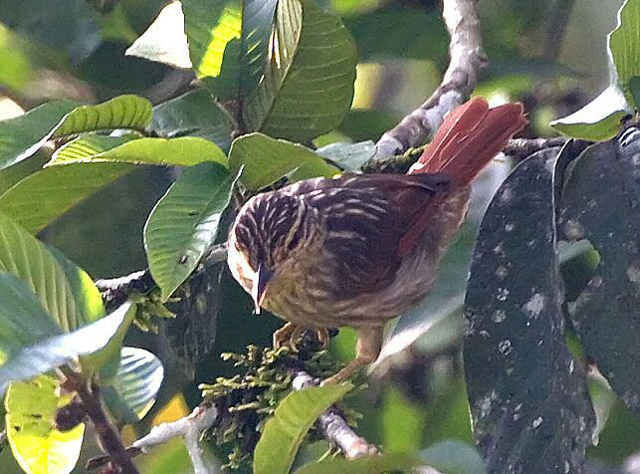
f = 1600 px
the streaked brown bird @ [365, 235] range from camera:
679 mm
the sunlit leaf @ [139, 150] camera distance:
529 mm
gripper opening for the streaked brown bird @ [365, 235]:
65 mm
